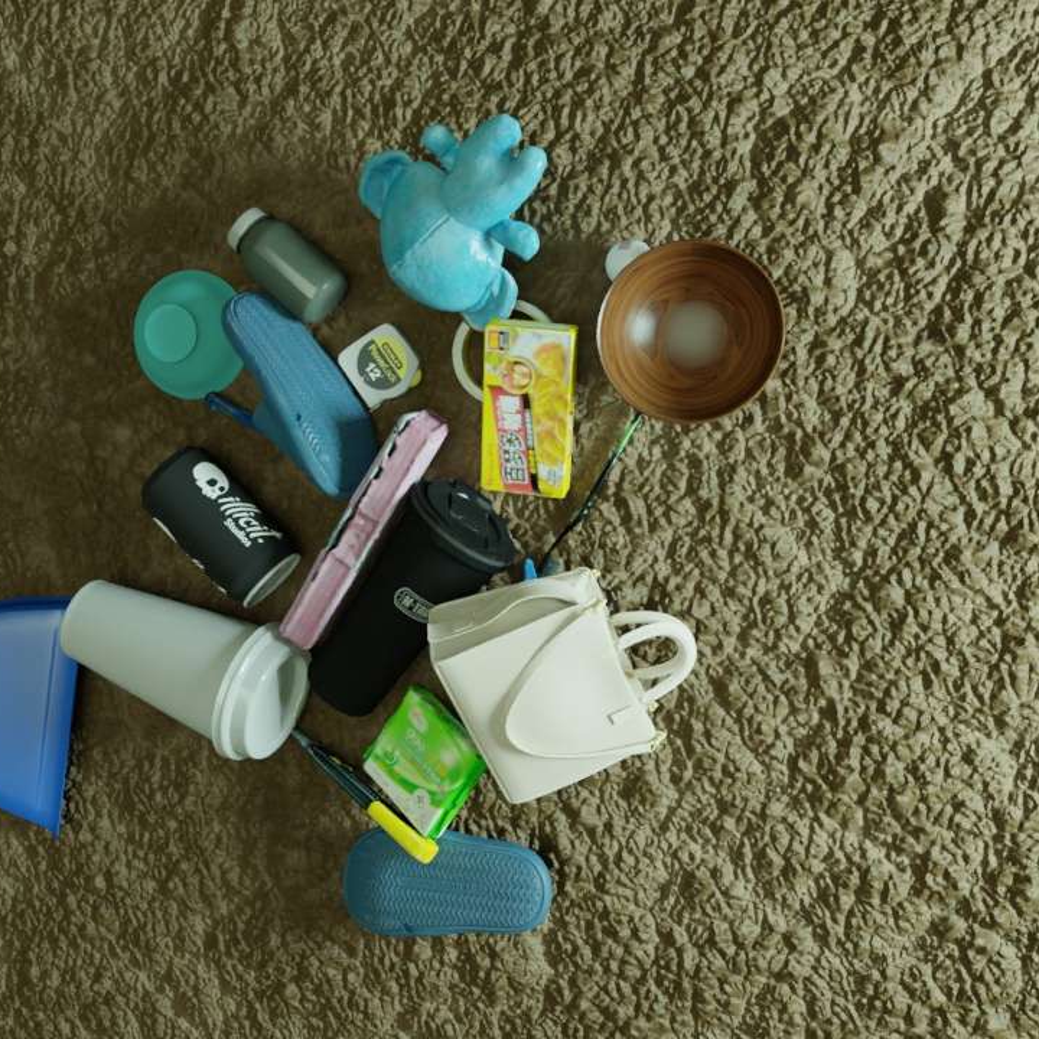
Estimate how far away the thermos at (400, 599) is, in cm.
117.6
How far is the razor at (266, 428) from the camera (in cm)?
123.8
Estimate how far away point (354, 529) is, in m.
1.16
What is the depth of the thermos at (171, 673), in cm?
124.0
